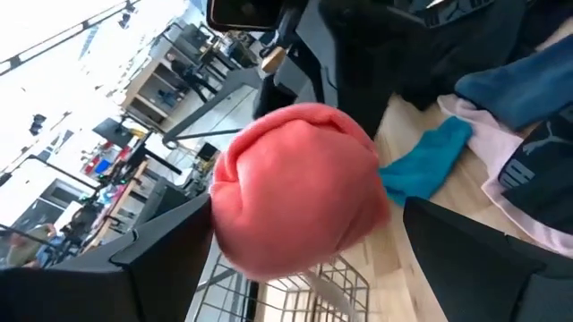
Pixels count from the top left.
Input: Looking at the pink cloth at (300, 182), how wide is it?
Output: 5.9 centimeters
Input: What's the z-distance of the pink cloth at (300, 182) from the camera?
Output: 9.3 centimeters
